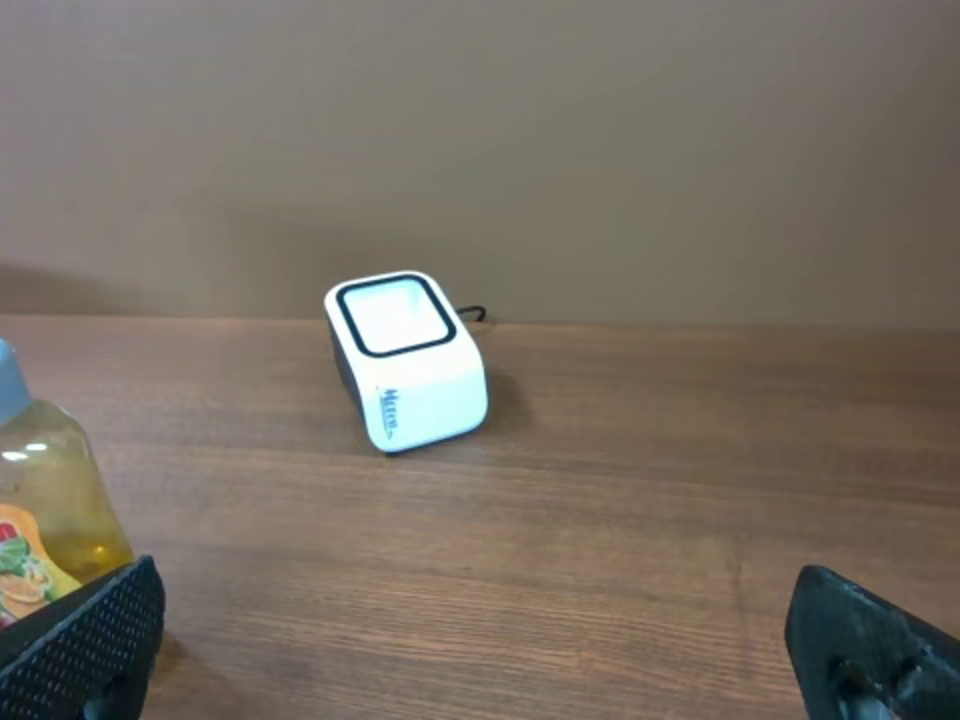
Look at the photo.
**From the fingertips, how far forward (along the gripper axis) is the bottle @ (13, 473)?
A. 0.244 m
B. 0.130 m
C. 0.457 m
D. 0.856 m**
B

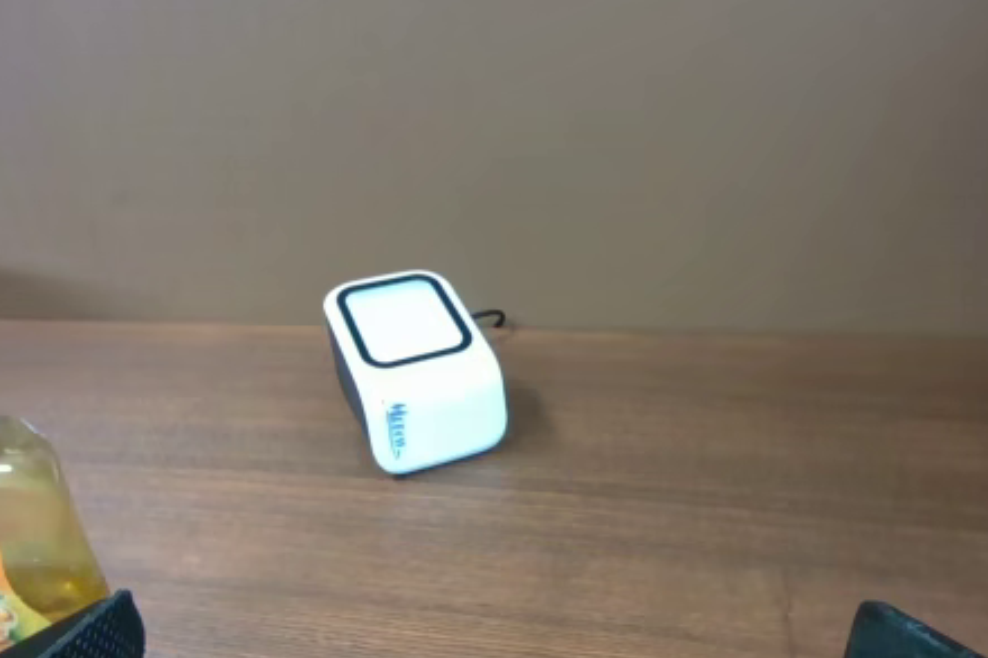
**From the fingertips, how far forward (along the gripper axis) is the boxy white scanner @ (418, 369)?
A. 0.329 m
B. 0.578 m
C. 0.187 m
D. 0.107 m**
A

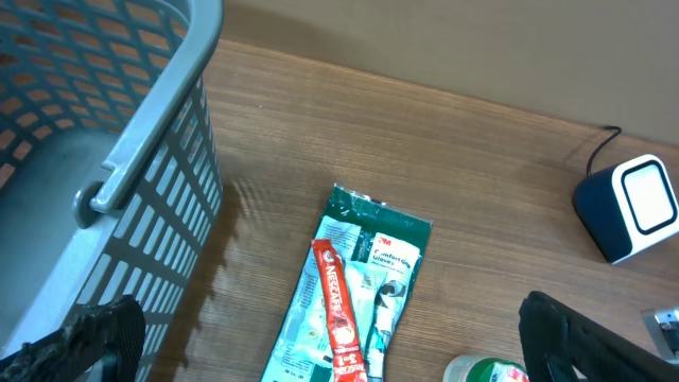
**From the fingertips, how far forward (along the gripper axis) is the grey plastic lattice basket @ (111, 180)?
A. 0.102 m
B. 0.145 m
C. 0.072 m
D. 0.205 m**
C

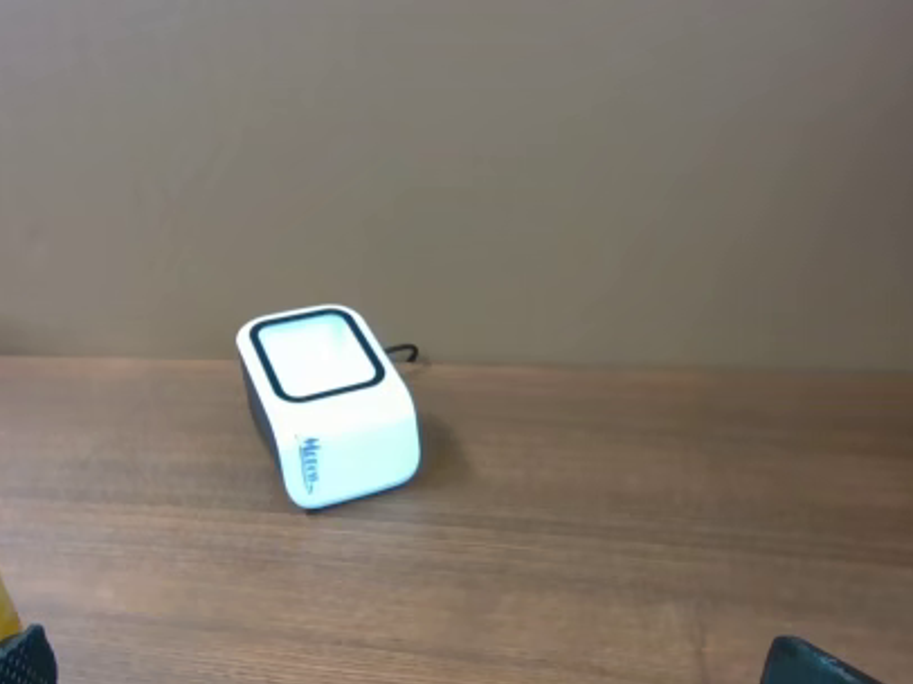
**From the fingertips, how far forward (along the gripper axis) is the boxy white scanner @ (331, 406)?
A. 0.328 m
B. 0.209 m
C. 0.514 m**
A

